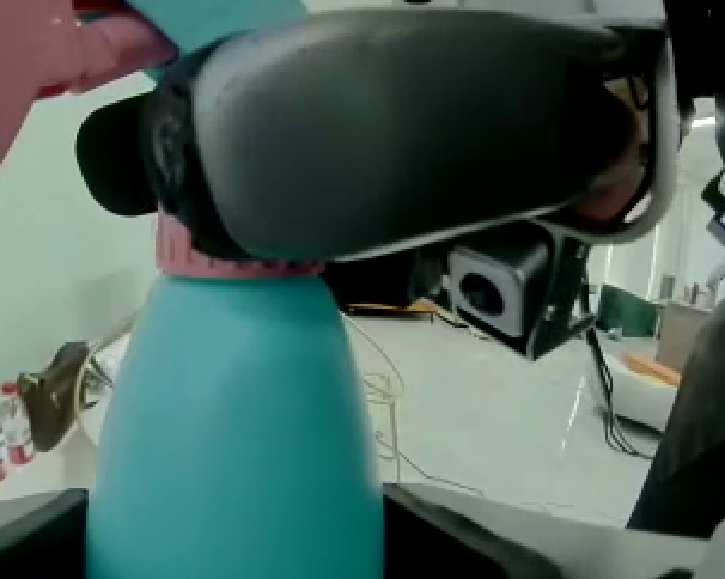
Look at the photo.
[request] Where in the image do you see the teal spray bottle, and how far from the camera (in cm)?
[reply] (x=238, y=470), 5.2 centimetres
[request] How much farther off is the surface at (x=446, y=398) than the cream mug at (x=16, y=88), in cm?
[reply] Not in the image.
